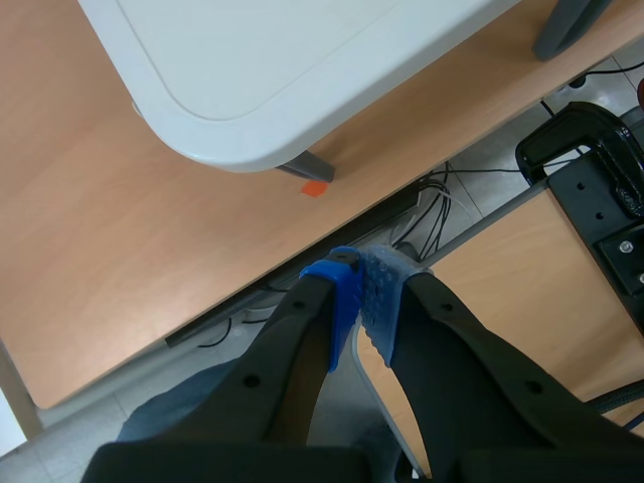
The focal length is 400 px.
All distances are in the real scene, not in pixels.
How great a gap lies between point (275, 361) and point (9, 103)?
2.069 feet

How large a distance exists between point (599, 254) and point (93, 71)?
58.4 cm

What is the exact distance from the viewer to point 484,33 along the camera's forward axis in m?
0.370

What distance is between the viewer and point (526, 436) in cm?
6.1

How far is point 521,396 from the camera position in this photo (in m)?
0.065

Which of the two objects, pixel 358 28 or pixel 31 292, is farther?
pixel 31 292

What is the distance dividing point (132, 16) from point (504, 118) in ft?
1.039

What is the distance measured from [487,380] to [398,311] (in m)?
0.038

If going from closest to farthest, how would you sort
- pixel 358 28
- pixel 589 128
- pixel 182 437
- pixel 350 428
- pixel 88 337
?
pixel 182 437
pixel 358 28
pixel 589 128
pixel 88 337
pixel 350 428

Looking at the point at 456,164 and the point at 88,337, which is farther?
the point at 456,164

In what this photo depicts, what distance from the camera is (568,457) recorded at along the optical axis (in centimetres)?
4.7

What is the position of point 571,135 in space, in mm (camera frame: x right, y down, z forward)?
(228, -107, 363)

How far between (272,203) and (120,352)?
10.84 inches

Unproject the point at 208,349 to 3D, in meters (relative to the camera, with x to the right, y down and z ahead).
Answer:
(-0.346, 0.297, 1.171)

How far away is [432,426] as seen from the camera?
0.091 meters

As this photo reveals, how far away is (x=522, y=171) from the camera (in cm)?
49.4

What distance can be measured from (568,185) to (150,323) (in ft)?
1.545

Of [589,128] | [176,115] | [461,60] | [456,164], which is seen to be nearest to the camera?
[176,115]

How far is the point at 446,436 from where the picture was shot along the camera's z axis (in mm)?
84

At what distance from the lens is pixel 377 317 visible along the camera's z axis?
4.72 inches

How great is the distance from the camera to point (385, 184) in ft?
1.313

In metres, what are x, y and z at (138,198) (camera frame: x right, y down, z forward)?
(-0.225, -0.062, 0.473)

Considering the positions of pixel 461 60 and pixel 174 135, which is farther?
pixel 461 60
